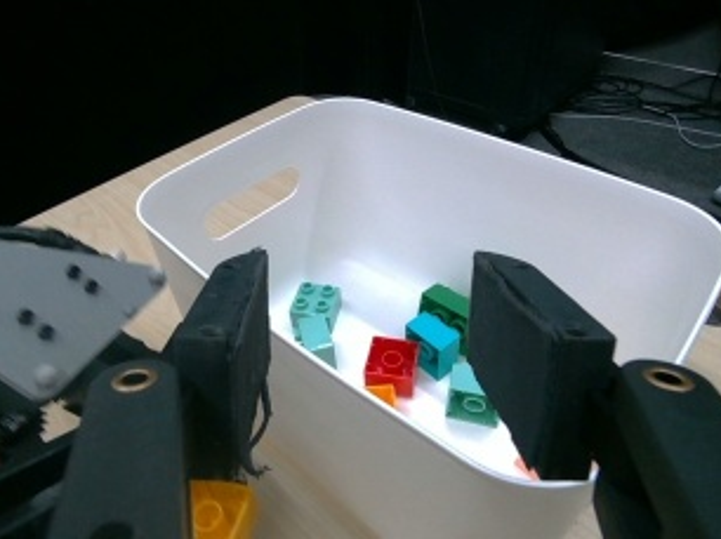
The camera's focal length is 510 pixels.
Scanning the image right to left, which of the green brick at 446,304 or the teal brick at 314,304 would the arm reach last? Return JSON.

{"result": "the teal brick"}

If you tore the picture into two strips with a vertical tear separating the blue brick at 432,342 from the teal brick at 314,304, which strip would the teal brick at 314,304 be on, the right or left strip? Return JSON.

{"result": "left"}

